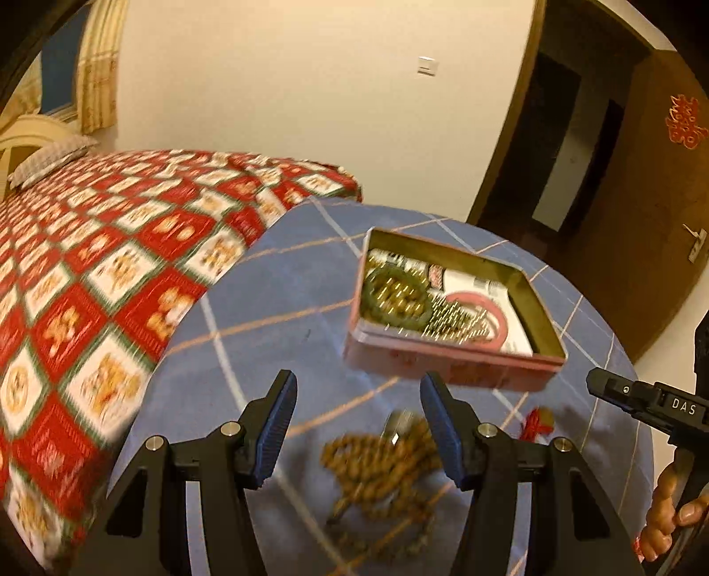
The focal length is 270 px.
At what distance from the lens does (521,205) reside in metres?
2.56

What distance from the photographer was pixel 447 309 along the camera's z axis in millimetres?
243

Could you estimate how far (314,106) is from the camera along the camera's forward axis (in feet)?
3.84

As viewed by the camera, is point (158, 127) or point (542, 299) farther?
point (158, 127)

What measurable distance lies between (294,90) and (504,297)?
4.973 ft

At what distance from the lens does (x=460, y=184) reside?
1.28 m

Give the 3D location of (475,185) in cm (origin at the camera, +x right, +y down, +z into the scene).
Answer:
(62.8, -63.7, 125.8)

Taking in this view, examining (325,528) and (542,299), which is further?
(542,299)

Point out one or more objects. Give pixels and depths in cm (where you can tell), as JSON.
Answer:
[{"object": "green bangle", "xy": [391, 294]}, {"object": "wooden door", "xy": [628, 213]}, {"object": "brown bead necklace", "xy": [381, 468]}, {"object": "open pink tin", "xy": [443, 360], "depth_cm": 18.9}, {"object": "red patterned cover", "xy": [88, 275]}, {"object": "pink bangle", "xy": [483, 317]}]

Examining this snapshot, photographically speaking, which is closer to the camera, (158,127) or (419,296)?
(419,296)

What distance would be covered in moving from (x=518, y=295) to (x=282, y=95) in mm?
1564

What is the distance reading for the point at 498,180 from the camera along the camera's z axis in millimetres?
2451

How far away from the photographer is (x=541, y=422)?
6.97 inches

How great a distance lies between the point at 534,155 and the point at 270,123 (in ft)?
8.57

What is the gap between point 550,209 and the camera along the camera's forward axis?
97.53 inches

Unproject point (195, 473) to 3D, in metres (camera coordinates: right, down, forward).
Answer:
(-0.050, 0.052, 0.061)

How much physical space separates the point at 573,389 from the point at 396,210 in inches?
14.55

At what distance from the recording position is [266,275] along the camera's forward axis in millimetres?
251
